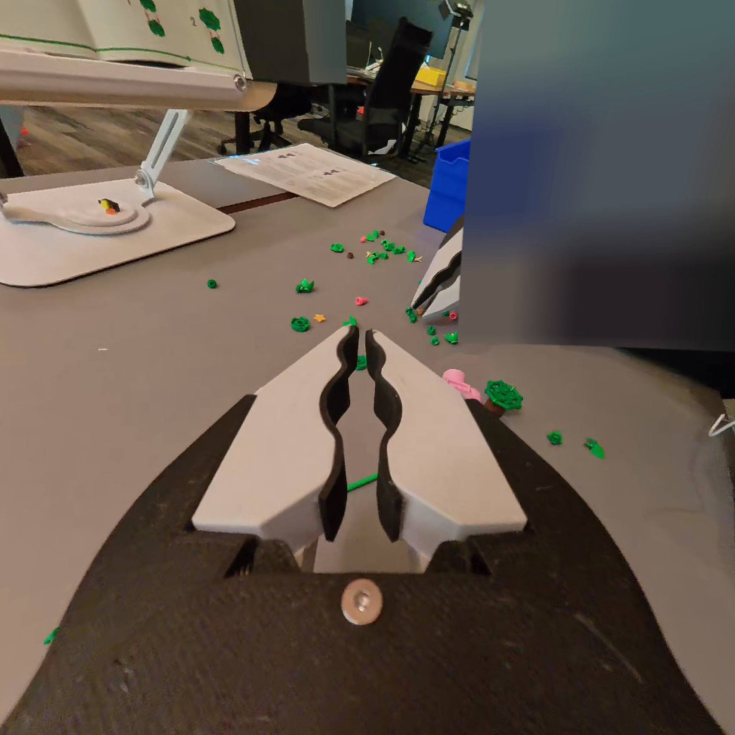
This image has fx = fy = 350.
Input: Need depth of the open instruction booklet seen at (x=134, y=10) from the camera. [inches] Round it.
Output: 9 inches
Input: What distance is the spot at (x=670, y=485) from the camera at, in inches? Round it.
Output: 10 inches
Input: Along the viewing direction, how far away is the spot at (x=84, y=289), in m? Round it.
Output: 0.28 metres
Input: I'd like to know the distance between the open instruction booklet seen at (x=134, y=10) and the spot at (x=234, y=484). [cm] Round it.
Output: 34 centimetres
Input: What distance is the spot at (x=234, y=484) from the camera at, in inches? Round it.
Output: 3 inches
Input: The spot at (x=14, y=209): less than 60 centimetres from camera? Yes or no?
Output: yes
